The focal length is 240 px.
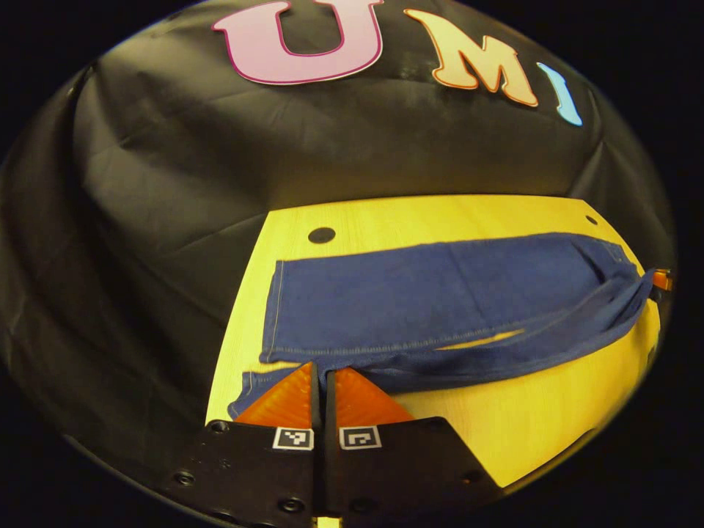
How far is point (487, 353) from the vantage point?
0.701 feet

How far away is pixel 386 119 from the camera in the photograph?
37.3 cm

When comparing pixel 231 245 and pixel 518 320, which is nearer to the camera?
pixel 518 320

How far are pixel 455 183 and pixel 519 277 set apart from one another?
0.304 meters

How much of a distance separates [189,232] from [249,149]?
0.279m

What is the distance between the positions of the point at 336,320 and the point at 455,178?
45.6 cm

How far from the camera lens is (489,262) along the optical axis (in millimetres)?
343

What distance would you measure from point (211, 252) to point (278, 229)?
0.243m

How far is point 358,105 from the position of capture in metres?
0.348

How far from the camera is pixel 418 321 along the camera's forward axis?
0.276 meters

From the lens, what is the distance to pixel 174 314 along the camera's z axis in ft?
1.614

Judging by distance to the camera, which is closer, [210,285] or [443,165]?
[443,165]

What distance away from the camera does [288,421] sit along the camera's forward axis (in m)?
0.073

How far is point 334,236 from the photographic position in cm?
42.2

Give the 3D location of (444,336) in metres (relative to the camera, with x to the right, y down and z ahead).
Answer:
(0.113, 0.098, 0.256)

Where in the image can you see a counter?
[537, 418]

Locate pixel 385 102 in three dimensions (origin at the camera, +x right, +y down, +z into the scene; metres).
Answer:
(0.074, -0.346, 0.342)

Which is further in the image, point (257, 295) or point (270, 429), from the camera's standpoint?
point (257, 295)
